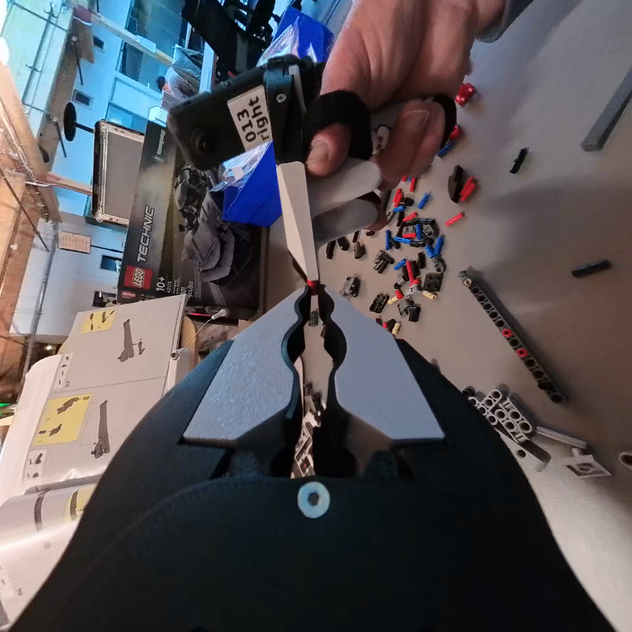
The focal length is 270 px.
Of the spot at pixel (182, 211) and the spot at pixel (379, 315), the shallower in depth is the spot at pixel (379, 315).
The 3D distance between the spot at pixel (565, 151) and the spot at pixel (47, 52) comes to 7663 millimeters.
The distance from the camera to the spot at pixel (576, 568) is 153 millimeters.
When the spot at pixel (236, 1) and the spot at pixel (565, 151) are compared by distance to the camera, the closer is the spot at pixel (565, 151).
Seen from the camera, the spot at pixel (584, 512) lies at a depth of 153 millimeters.
The spot at pixel (47, 52) is at a depth of 4451 millimeters.
The spot at pixel (576, 568) and the spot at pixel (584, 512) are 32 millimeters apart.
